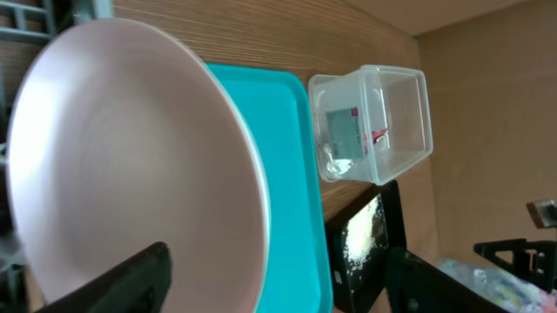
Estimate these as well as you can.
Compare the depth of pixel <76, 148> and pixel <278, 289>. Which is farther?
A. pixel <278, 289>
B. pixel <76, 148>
A
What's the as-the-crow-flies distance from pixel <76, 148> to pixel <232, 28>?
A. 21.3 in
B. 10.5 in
B
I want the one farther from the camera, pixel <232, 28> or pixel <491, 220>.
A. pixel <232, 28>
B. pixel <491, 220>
B
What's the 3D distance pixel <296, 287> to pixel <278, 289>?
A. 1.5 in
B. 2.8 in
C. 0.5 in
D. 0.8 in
A
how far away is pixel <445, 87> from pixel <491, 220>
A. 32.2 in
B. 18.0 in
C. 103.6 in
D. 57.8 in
B
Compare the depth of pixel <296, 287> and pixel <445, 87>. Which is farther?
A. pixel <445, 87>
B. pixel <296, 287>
A
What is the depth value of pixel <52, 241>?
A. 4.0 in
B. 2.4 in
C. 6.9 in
C
